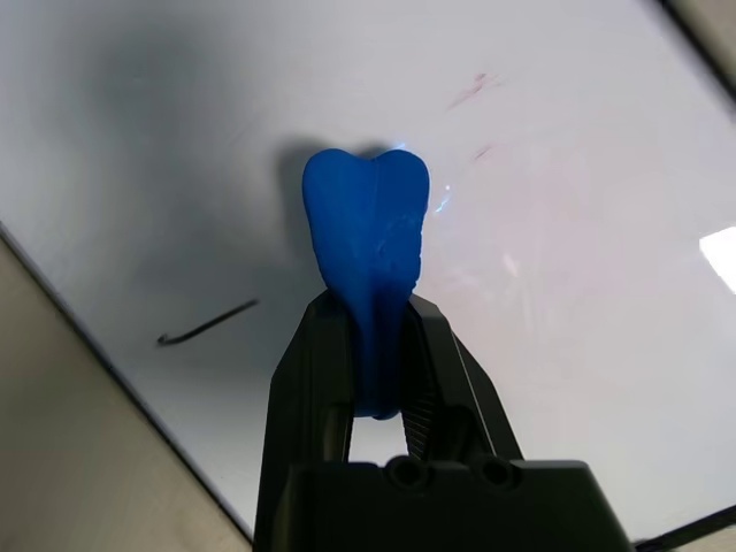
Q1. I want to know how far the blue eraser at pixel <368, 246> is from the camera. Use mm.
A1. 122 mm

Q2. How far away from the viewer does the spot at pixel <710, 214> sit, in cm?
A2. 16.6 cm

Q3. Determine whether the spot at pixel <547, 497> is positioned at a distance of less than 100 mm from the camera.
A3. yes

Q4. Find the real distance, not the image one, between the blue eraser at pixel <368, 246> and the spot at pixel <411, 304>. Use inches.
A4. 0.8 in

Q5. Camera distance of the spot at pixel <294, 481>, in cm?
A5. 6.4 cm

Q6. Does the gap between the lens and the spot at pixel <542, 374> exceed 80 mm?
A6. yes

